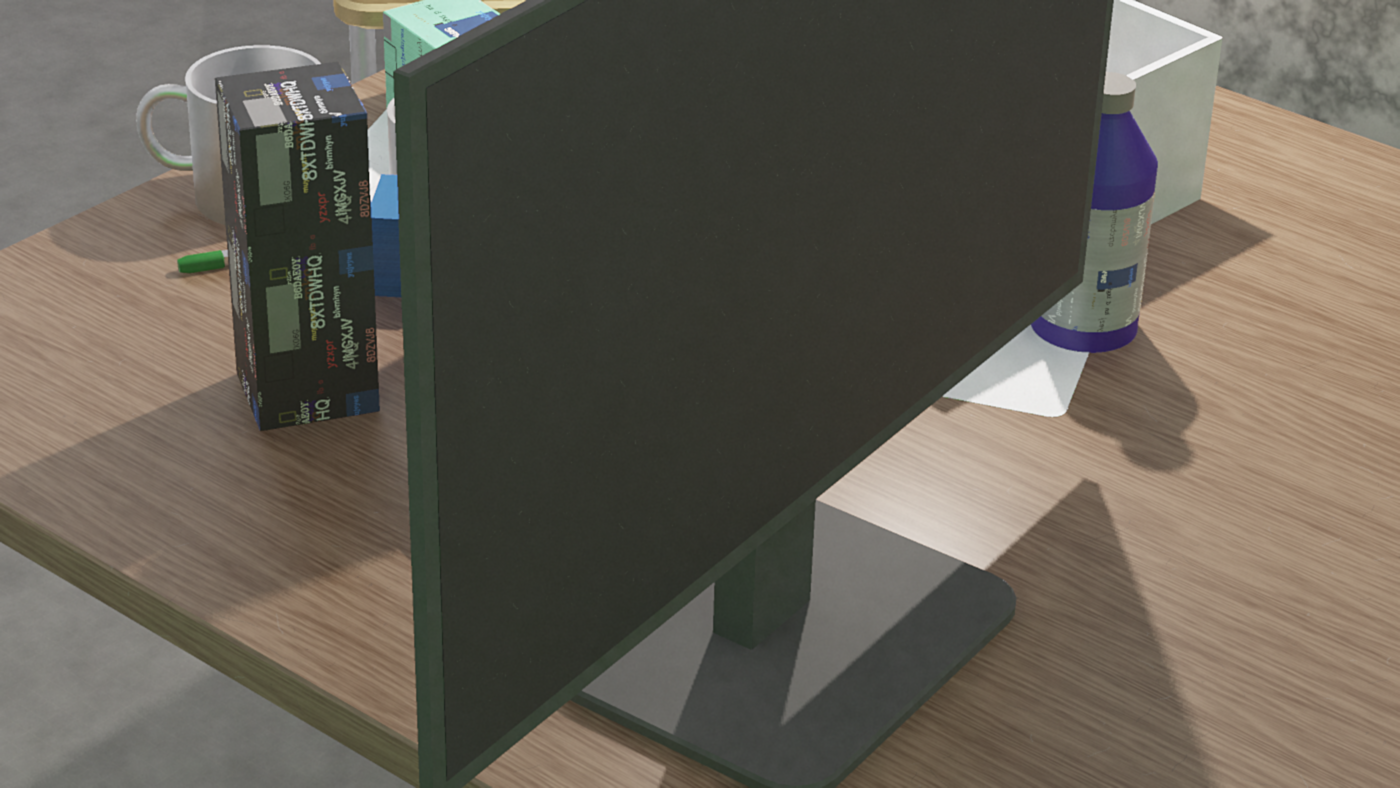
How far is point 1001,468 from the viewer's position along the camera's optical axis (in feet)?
5.494

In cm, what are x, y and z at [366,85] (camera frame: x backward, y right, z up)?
(-206.7, -23.9, 22.1)

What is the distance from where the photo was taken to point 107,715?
283.7 cm

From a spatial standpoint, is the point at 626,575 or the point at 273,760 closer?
the point at 626,575

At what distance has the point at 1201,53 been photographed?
1880 millimetres

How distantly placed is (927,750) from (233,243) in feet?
1.679

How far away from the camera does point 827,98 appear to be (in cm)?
135.5

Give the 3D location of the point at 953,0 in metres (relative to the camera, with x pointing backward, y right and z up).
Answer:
(-1.427, 0.125, 0.194)

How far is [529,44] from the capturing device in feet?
3.741

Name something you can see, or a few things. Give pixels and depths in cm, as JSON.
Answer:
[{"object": "plug", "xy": [203, 261], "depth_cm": 183.5}]

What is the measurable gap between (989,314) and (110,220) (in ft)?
2.064

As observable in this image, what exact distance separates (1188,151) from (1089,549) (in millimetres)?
411

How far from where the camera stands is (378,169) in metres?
1.961

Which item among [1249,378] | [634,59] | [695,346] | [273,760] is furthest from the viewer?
[273,760]

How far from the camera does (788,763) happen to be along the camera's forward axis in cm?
143.2

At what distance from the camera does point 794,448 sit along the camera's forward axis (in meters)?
1.448

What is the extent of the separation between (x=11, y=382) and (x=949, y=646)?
0.598 m
